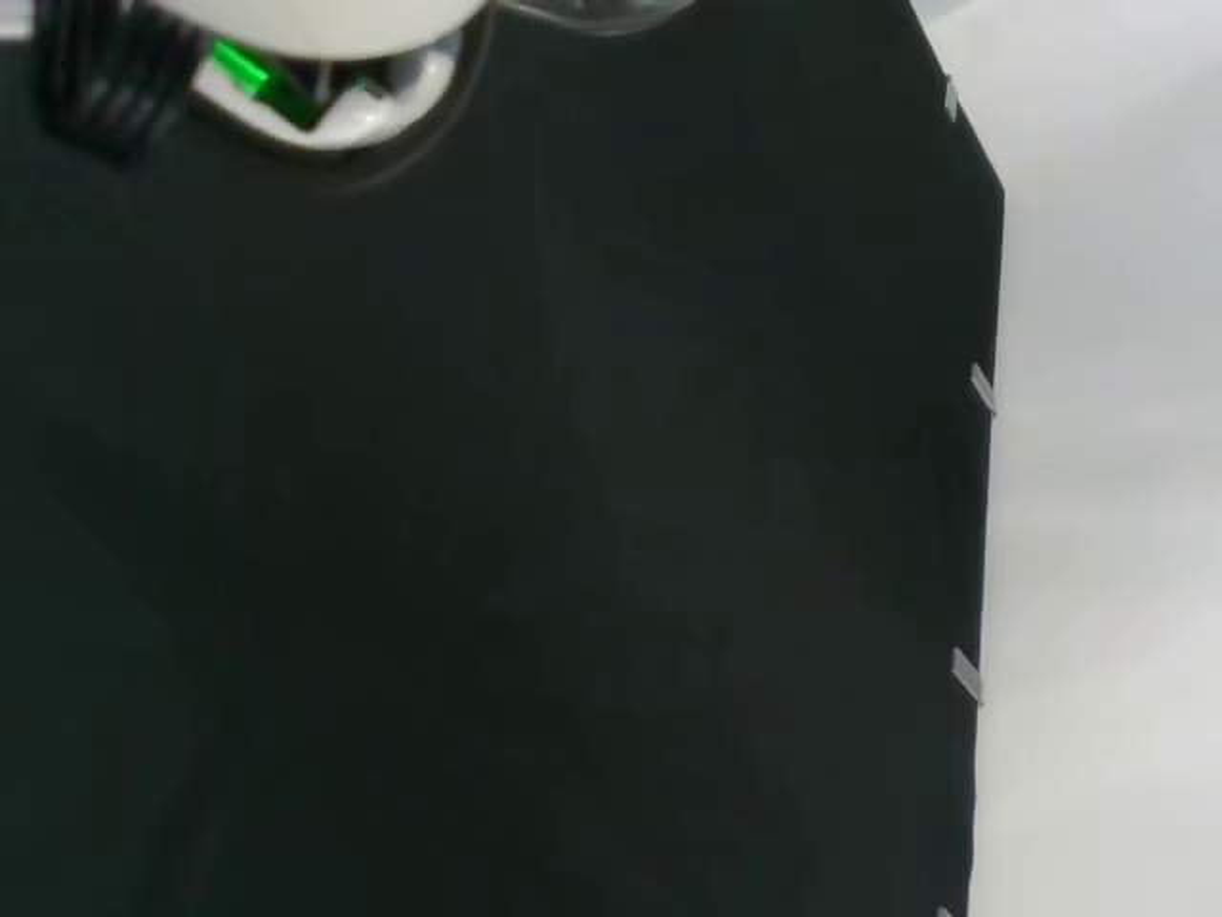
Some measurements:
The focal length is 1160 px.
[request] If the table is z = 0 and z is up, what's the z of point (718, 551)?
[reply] 0 mm
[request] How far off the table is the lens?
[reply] 292 mm
